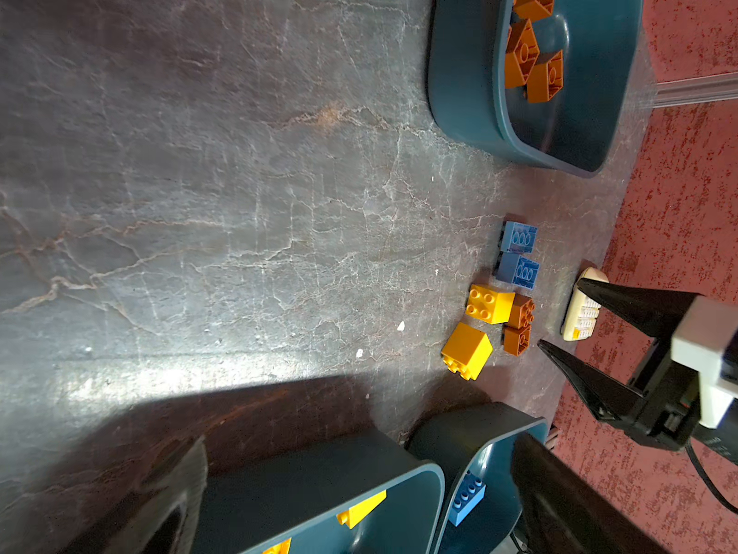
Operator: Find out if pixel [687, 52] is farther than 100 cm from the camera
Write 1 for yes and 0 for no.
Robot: 0
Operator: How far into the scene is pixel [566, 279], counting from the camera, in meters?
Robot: The depth of pixel [566, 279] is 0.547 m.
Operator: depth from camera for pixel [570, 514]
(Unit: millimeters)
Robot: In camera coordinates, pixel [570, 514] has a depth of 71 mm.
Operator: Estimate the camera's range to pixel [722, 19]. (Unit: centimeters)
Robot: Looking through the camera, pixel [722, 19] is about 49.8 cm away.
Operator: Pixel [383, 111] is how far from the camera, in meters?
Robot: From where the picture was taken, pixel [383, 111] is about 0.211 m away.
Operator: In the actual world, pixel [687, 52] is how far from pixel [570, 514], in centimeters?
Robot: As the crow flies, pixel [687, 52] to pixel [570, 514] is 84.5 cm.
